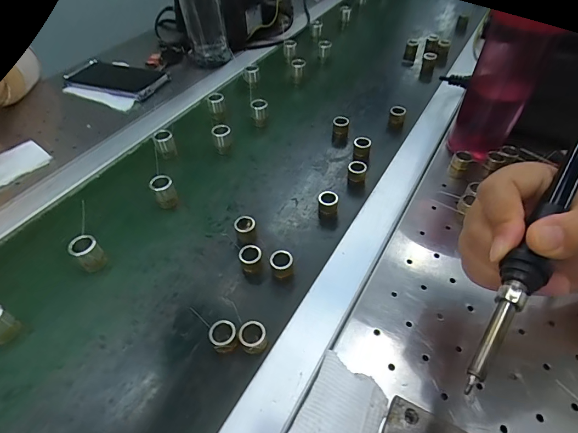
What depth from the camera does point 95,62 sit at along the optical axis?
0.635 metres

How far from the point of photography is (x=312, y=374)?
10.31 inches

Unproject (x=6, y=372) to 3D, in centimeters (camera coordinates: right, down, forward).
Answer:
(-22.1, 12.3, 27.7)

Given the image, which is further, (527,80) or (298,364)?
(527,80)

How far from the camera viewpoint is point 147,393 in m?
0.263

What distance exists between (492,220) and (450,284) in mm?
129

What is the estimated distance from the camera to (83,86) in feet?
1.927

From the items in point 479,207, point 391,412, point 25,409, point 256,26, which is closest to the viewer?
point 479,207

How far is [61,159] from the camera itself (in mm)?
456

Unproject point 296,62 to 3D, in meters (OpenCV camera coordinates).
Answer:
(0.013, -0.269, 0.616)

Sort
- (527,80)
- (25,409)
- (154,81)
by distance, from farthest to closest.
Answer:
1. (154,81)
2. (527,80)
3. (25,409)

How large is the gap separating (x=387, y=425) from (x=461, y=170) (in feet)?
0.991

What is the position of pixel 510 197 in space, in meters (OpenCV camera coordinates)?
(0.125, -0.011, 0.199)

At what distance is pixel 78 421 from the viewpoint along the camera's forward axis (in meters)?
0.254

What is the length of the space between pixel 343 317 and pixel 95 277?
232mm

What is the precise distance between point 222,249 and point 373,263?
5.80 inches

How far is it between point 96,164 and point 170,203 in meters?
0.138

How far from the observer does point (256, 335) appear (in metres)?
0.269

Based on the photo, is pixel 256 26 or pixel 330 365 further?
pixel 256 26

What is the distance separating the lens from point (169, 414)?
25.4 centimetres

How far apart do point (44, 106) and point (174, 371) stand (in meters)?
0.506

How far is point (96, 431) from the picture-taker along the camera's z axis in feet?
0.817
